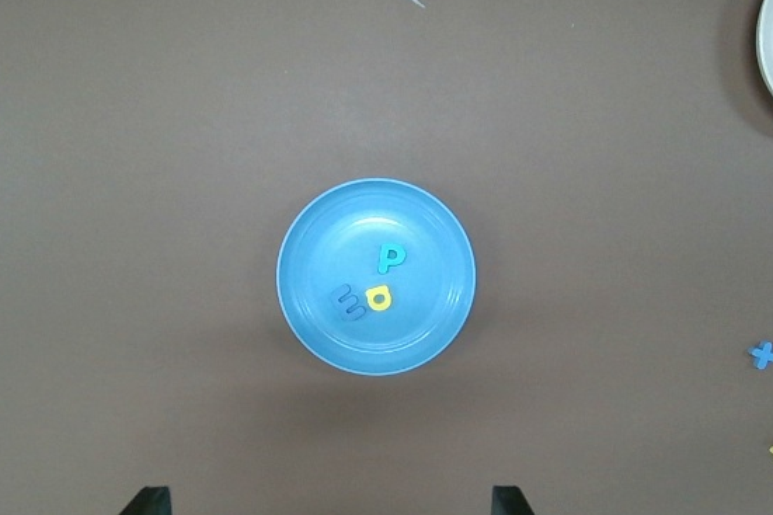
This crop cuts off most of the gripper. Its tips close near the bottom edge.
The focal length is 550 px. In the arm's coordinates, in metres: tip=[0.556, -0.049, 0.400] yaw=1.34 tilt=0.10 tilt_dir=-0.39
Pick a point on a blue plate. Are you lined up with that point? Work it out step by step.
Blue plate: at (378, 263)
Spot straight below the gripper: (363, 282)
Gap right in the picture ≈ 0.015 m
Gap up in the picture ≈ 0.020 m
Picture right, in the arm's axes = (cos(yaw), sin(yaw)) = (cos(1.34), sin(1.34)) = (0.229, 0.973)
Picture up, in the arm's axes = (-sin(yaw), cos(yaw)) = (-0.973, 0.229)
Move = gap right × picture right + gap up × picture up = 0.015 × (0.229, 0.973) + 0.020 × (-0.973, 0.229) = (-0.016, 0.019) m
New position = tip + move = (0.556, -0.049) + (-0.016, 0.019) = (0.540, -0.030) m
Distance to move = √((-0.016)² + 0.019²) = 0.025 m
Lined up (within 0.02 m)? 0.025 ≥ 0.02, so no
